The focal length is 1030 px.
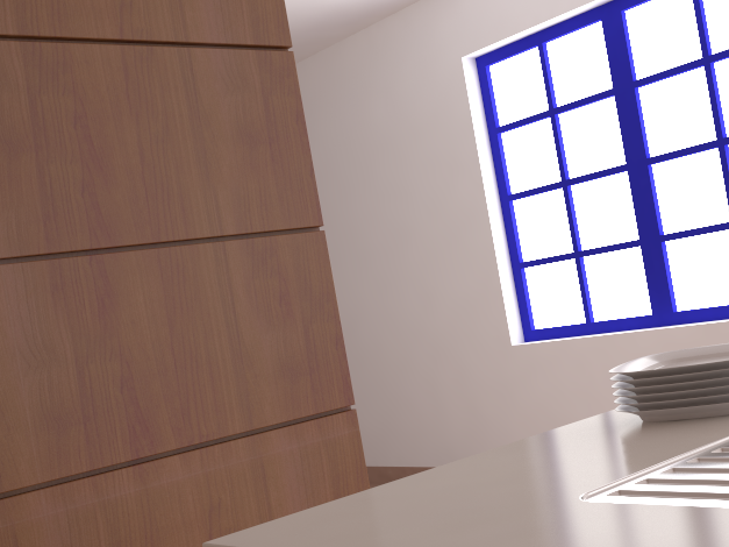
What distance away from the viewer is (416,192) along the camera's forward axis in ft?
17.8

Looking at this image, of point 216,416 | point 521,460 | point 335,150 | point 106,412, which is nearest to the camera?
point 521,460

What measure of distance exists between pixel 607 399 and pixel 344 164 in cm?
214

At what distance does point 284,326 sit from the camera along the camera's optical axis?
7.20 ft

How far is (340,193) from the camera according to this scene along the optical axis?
5.95 metres

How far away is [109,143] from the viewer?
202 centimetres

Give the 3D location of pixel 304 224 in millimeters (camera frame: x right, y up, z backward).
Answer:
(-130, 107, -2262)

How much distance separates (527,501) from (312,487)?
1.26 meters

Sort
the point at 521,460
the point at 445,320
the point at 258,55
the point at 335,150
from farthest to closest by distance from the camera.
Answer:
the point at 335,150, the point at 445,320, the point at 258,55, the point at 521,460

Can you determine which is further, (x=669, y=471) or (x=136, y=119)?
(x=136, y=119)

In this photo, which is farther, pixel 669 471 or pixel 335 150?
pixel 335 150

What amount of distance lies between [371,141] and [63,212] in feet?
12.6

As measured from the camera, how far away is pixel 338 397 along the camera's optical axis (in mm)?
2254

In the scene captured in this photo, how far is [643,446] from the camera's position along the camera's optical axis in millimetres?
1148

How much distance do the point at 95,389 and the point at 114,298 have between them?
0.57 feet

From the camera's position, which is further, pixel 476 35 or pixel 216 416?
pixel 476 35

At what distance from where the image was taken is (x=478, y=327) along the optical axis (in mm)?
5180

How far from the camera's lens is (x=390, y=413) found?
5.83 metres

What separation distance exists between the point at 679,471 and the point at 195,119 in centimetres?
140

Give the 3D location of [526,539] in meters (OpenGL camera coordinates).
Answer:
(0.13, -0.22, -0.83)

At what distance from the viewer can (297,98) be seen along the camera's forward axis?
2.29m

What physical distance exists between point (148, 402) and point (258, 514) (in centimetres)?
33

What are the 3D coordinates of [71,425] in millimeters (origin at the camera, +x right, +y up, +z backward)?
(-524, -274, -1897)
